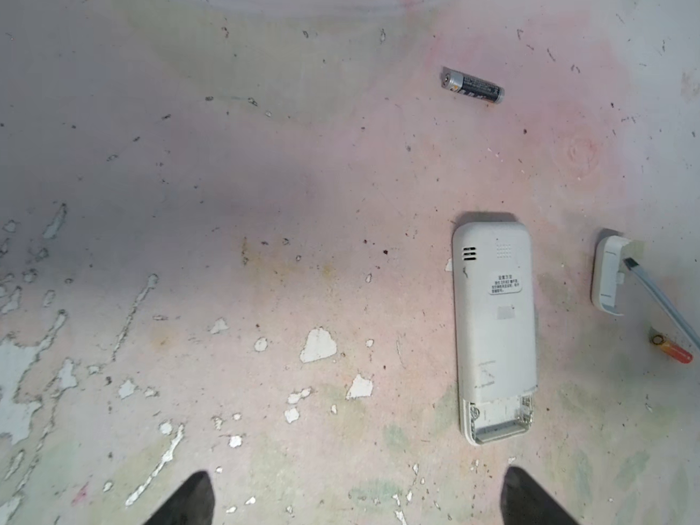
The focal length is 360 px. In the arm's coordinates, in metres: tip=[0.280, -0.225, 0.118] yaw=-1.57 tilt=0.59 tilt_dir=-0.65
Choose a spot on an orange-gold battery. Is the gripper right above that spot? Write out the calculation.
Orange-gold battery: at (660, 341)
Spot straight below the gripper: (274, 375)
Error right in the picture ≈ 0.319 m
Error up in the picture ≈ -0.002 m
Picture right, in the arm's axes = (cos(yaw), sin(yaw)) = (cos(-1.57), sin(-1.57)) = (0.001, -1.000)
Picture up, in the arm's axes = (-sin(yaw), cos(yaw)) = (1.000, 0.001)
Move = error right × picture right + error up × picture up = 0.319 × (0.001, -1.000) + (-0.002) × (1.000, 0.001) = (-0.002, -0.319) m
Goal = tip + move = (0.280, -0.225) + (-0.002, -0.319) = (0.278, -0.544) m
Distance to move = √((-0.002)² + (-0.319)²) = 0.319 m
Lined up (within 0.02 m)? 0.319 ≥ 0.02, so no
